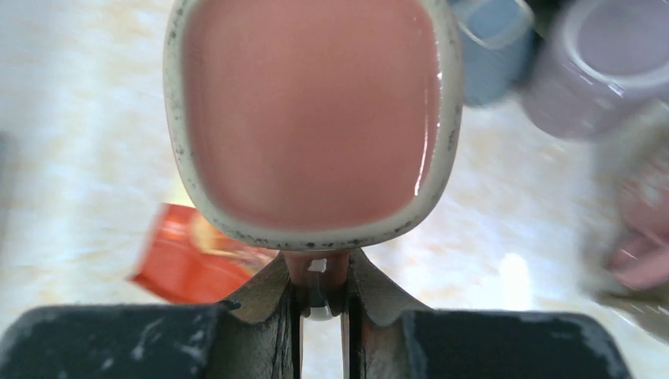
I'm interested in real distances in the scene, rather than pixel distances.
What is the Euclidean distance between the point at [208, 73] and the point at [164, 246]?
0.34 m
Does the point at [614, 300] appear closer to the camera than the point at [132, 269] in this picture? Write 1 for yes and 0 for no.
1
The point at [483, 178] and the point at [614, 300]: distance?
0.13 m
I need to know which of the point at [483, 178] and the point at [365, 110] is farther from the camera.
the point at [483, 178]
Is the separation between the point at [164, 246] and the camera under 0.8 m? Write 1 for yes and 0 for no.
1
